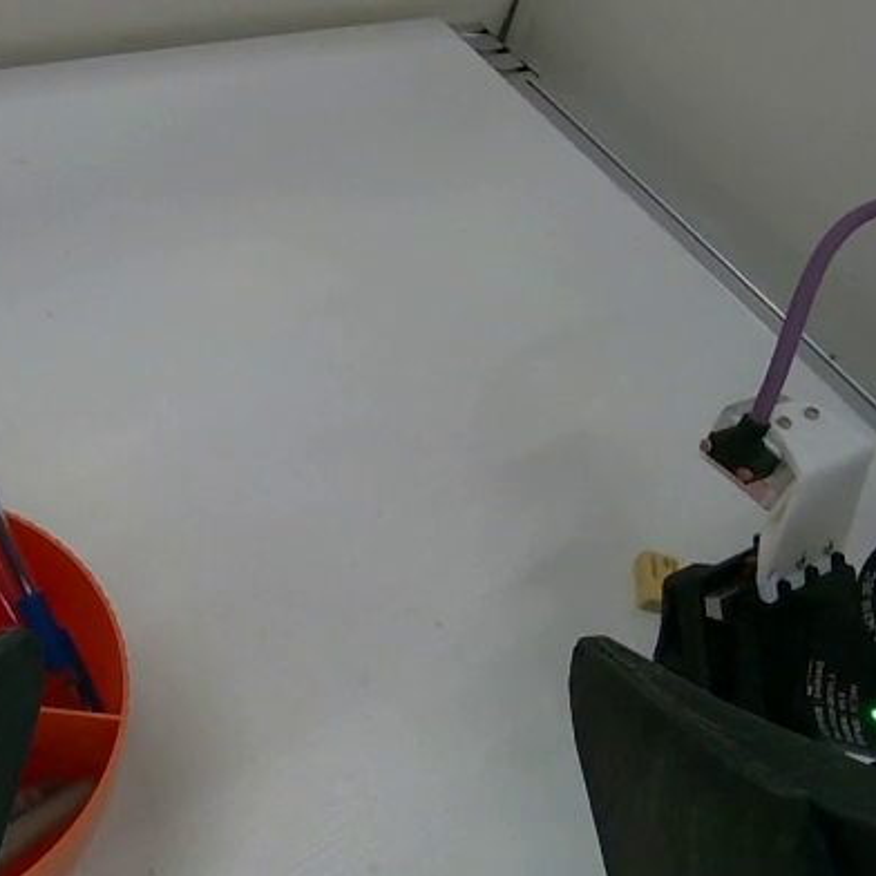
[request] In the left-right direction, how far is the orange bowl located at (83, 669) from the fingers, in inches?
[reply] left: 3.3 inches
